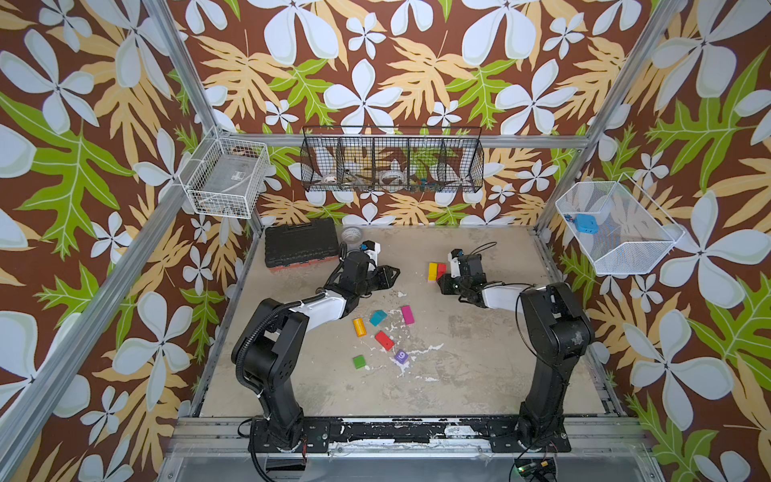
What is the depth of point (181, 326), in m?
0.803
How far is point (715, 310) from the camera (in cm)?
58.6
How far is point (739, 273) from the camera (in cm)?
55.0
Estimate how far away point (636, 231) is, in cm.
77.8
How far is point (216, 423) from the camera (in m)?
0.785
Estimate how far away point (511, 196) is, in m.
1.152
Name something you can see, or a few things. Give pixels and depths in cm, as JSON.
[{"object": "magenta block", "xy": [406, 310], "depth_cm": 99.2}, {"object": "red rectangular block", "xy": [381, 336], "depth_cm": 93.8}, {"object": "purple number nine cube", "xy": [401, 356], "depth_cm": 87.6}, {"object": "orange supermarket block", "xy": [359, 325], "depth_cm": 94.6}, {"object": "aluminium frame structure", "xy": [176, 463], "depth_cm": 72.8}, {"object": "blue object in basket", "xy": [587, 223], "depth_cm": 87.6}]
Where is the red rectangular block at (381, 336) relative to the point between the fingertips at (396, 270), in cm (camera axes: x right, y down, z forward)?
-4.7, 21.1, 1.4
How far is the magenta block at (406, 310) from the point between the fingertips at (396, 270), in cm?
15.6
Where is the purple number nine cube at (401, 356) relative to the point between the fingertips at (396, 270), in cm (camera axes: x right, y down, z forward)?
1.4, 25.2, -4.8
